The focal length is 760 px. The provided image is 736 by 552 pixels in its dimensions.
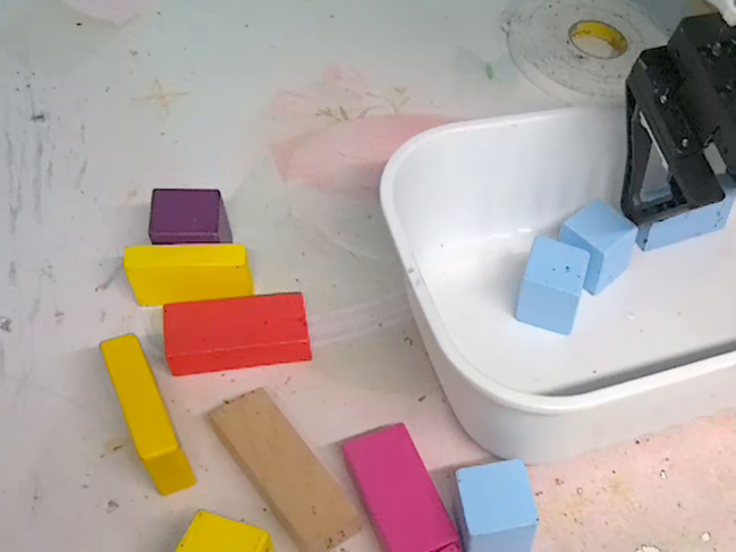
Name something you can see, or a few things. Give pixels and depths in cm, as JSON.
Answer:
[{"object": "white tub", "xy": [663, 410], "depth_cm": 32.4}]

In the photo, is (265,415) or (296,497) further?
(265,415)

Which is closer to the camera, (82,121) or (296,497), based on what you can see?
(296,497)

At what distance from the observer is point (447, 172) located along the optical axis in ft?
1.27

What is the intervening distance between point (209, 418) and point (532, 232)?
0.609ft

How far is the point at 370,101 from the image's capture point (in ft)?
1.65

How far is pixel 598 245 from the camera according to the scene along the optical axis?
1.270 ft

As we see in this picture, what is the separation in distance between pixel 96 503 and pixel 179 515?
3.1 cm

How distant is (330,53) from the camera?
1.745ft

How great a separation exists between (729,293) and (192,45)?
0.34 m

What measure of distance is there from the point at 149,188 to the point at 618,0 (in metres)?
0.34

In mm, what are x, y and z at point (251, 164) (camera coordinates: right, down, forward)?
(-54, -51, 469)

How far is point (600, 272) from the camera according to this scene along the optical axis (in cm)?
39.0

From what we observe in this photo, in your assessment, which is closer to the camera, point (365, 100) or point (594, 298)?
point (594, 298)

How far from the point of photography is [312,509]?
32.3 cm

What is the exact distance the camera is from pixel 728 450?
33.6 centimetres

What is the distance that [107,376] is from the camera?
15.11 inches

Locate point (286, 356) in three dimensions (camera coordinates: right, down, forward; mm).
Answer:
(-34, 37, 382)
